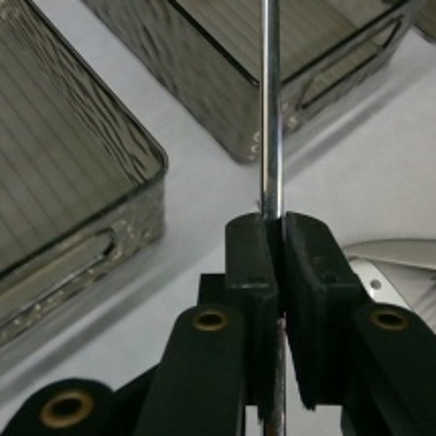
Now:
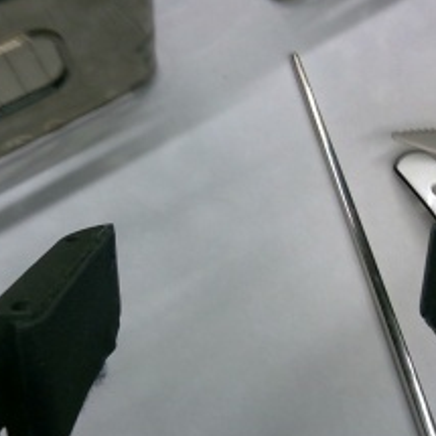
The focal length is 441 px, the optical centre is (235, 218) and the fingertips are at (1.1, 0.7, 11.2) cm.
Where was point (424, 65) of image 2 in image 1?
[353, 195]
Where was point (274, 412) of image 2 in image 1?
out of view
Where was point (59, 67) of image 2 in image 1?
[108, 244]
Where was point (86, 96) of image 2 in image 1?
[122, 254]
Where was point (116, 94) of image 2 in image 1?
[141, 248]
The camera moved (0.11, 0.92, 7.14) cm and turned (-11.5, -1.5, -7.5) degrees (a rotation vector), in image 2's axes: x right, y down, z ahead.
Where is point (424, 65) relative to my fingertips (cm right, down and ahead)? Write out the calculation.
Same point in image 1: (353, 195)
Lens distortion: small
Without the rotation = (353, 195) rotated by (11.5, 1.5, 7.5) degrees = (377, 121)
Disparity in y = 121 − 65 = 56 px
Pixels from centre = 121 − 218 = -97 px
Depth = (focal length × move down − pixels from centre × move ahead) ÷ disparity = (441 × 0.92 − (-97) × 7.14) ÷ 56 = (405.72 − (-692.58)) ÷ 56 = 1098.3 ÷ 56 = 19.6 cm
Right of the camera = (x − centre x) × depth ÷ focal length = (424 − 235) × 19.6 ÷ 441 = 8.4 cm
Down from the camera = (y − centre y) × depth ÷ focal length = (65 − 218) × 19.6 ÷ 441 = -6.8 cm
Offset = (right, down, depth) − fingertips = (8.4, -6.8, 19.6) − (1.1, 0.7, 11.2) = (7.3, -7.5, 8.4) cm
Between the fingers? no
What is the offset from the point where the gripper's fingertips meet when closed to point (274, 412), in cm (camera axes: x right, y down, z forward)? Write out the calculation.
Same point in image 1: out of view, so can't triangulate
Depth by eye ≈ 16.0 cm
Right of the camera = (x − centre x) × depth ÷ focal length = (274 − 235) × 16.0 ÷ 441 = 1.4 cm
Down from the camera = (y − centre y) × depth ÷ focal length = (412 − 218) × 16.0 ÷ 441 = 7.0 cm
Offset = (right, down, depth) − fingertips = (1.4, 7.0, 16.0) − (1.1, 0.7, 11.2) = (0.3, 6.3, 4.8) cm
Between the fingers? no
